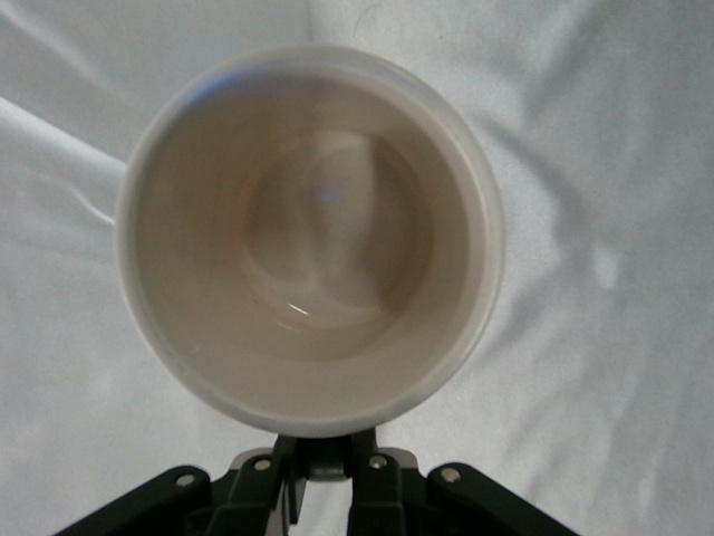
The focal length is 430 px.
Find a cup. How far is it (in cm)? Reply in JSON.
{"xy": [310, 218], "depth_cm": 18.6}
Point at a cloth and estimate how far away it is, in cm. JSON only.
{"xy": [578, 404], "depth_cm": 22.9}
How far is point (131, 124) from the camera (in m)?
0.196
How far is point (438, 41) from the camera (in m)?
0.206
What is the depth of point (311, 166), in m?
0.181
